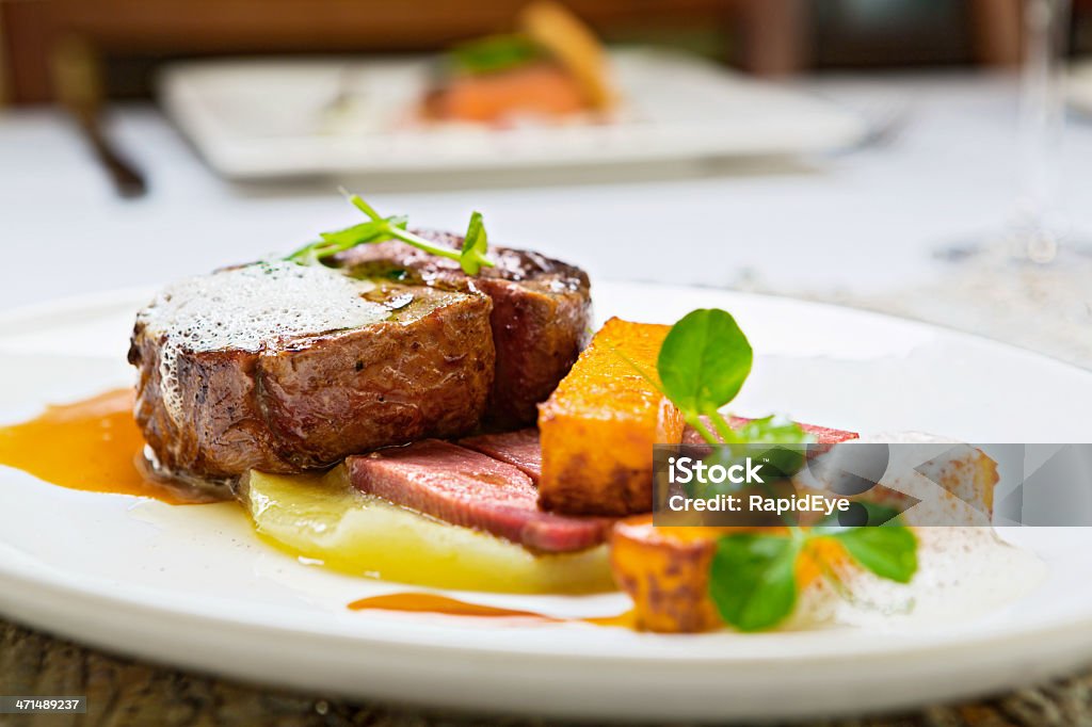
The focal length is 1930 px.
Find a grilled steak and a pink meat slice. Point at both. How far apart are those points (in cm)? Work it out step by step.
Grilled steak: pixel (303, 368), depth ~ 37.5 cm
Pink meat slice: pixel (471, 494), depth ~ 35.4 cm
Difference across the image ~ 4.1 cm
Depth difference = 37.5 - 35.4 = 2.1 cm
Distance = sqrt(difference across the image**2 + depth difference**2) = sqrt(4.1**2 + 2.1**2) = 4.6 cm
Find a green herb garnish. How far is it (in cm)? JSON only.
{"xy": [772, 553], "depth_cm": 30.8}
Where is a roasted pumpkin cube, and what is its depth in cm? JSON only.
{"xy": [685, 572], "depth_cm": 30.7}
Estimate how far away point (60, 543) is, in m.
0.35
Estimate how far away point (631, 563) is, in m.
0.32
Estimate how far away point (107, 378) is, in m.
0.44
